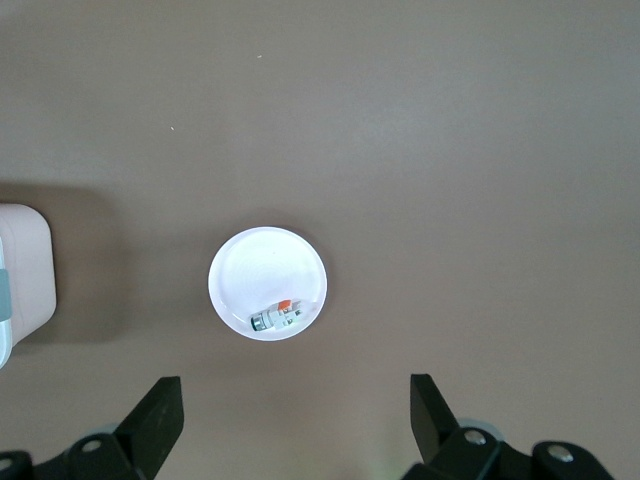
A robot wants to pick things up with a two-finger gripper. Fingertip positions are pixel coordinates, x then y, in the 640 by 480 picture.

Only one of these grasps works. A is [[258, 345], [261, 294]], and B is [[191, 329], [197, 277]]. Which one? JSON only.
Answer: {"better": "A", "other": "misses"}

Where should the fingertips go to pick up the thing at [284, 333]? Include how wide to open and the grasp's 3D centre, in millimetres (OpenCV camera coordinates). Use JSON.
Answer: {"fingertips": [[276, 343], [284, 293]], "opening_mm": 88, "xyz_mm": [-68, 124, 625]}

